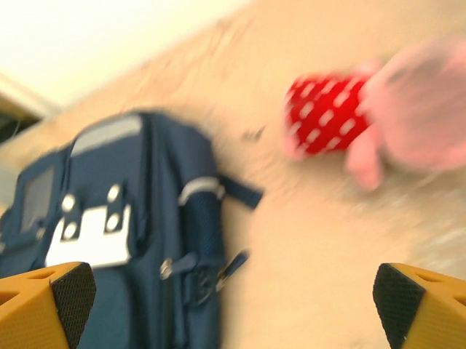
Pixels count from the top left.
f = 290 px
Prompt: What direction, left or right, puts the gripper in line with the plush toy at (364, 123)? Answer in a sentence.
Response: Relative to my fingers, the plush toy at (364, 123) is on my right.

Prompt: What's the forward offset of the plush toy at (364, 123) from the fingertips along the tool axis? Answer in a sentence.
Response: Only counting the approach direction, the plush toy at (364, 123) is forward of the fingertip plane by 16.3 cm.

